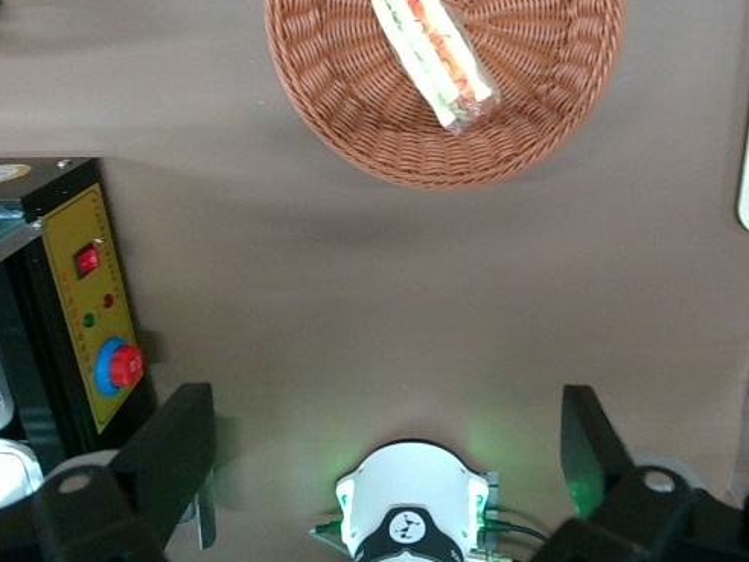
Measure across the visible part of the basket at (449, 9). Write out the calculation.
True size ~ 28.9 cm
Endpoints: (265, 9), (621, 9)
Apparent size = 621 - 265 = 356 px
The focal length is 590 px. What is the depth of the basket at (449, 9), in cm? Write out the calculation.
Distance = focal length * true size / apparent size = 590 * 28.9 / 356 = 47.9 cm
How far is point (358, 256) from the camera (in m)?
0.623
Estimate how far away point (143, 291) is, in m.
0.640
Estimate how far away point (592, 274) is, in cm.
62.8
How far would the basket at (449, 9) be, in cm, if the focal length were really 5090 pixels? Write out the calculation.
Distance = focal length * true size / apparent size = 5090 * 28.9 / 356 = 413.2 cm
